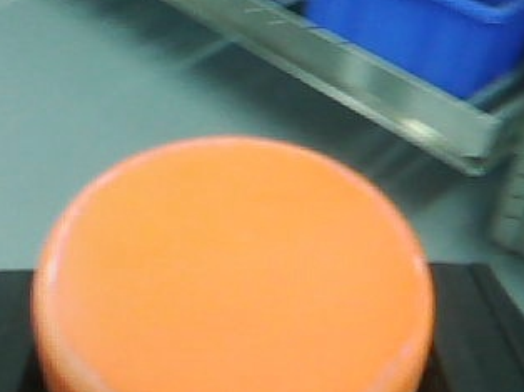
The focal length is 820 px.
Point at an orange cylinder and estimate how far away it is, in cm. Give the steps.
Pixel: (234, 287)
Edge pixels: (32, 329), (434, 329)
Apparent size = 434 - 32 = 402 px
True size ≈ 4.9 cm
Distance = focal length · true size / apparent size = 820 · 4.9 / 402 = 10.0 cm
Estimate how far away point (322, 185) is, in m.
0.116
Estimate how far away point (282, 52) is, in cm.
149.9
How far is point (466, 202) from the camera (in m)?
1.572
